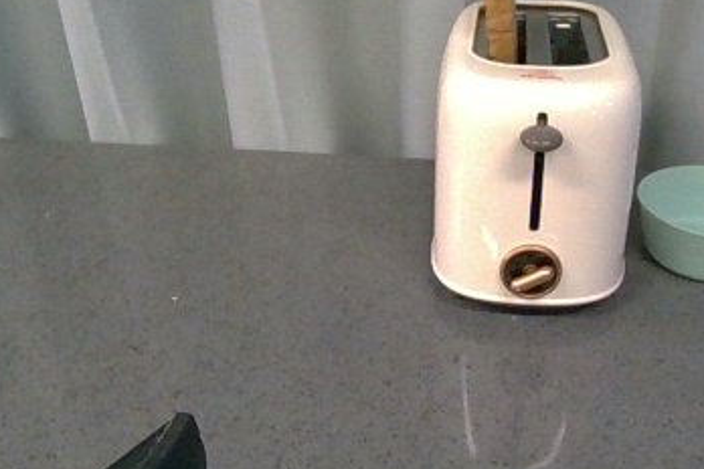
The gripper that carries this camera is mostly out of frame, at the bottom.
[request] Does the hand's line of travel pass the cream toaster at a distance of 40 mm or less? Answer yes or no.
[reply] No
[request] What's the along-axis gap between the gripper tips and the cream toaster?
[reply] About 359 mm
